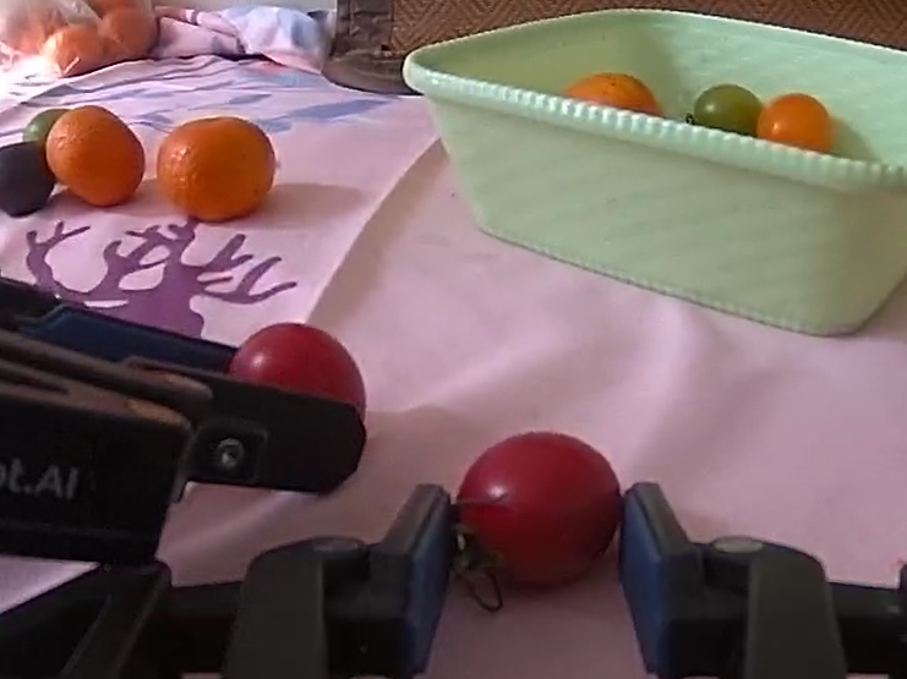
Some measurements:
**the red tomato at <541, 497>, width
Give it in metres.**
0.023m

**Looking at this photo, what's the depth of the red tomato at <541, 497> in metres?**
0.133m

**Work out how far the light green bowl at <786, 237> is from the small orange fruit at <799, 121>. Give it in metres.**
0.127m

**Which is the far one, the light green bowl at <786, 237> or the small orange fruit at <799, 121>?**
the small orange fruit

